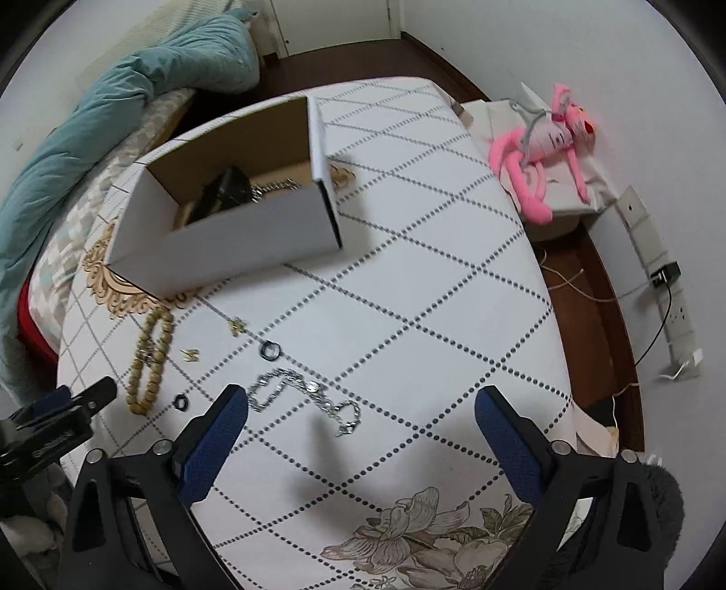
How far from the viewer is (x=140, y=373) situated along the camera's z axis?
7.31 inches

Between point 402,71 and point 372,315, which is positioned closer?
point 372,315

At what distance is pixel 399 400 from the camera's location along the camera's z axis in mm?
162

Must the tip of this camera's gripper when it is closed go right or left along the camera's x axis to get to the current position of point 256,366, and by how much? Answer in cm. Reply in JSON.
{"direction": "left", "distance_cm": 7.2}

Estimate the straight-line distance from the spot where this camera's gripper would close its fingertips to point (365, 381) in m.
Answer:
0.040

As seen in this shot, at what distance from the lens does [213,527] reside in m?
0.138

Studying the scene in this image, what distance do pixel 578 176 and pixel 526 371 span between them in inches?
25.03

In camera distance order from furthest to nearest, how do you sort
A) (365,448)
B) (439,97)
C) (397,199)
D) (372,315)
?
(439,97) > (397,199) > (372,315) > (365,448)

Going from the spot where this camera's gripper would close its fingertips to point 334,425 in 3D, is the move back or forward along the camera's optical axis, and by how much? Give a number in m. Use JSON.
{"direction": "forward", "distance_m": 0.031}

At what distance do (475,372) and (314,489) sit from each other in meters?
0.125

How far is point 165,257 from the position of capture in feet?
0.520

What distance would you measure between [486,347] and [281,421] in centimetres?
14.0

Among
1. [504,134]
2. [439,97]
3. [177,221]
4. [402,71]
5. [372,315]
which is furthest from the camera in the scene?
[402,71]

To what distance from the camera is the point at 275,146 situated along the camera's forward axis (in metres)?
0.219

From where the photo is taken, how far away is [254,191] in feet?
0.761

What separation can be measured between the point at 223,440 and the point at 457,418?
0.425ft

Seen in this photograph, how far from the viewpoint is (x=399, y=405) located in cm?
16.1

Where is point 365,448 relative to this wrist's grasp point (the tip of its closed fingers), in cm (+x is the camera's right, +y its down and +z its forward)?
(0.2, 4.8, 2.4)

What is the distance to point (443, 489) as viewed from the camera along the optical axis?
13.9 centimetres

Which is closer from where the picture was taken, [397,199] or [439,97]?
[397,199]

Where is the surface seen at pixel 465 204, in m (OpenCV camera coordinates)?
(0.084, -0.084, 0.205)

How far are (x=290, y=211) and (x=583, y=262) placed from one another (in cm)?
81.4

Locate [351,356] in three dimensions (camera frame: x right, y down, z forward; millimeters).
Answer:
(-6, 30, 174)

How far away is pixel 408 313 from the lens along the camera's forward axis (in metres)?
0.180

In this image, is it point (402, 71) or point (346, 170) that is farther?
point (402, 71)

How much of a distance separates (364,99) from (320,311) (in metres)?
0.283

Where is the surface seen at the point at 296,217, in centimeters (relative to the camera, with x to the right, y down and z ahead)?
(-3.8, -5.5, 15.9)
